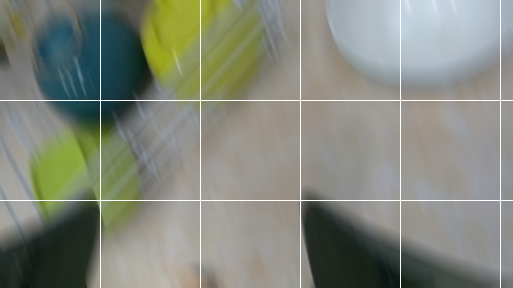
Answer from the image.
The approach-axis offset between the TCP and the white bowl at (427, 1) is 19.0 cm.
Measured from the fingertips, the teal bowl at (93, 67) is 23.6 cm away.
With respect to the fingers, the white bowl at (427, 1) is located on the right.
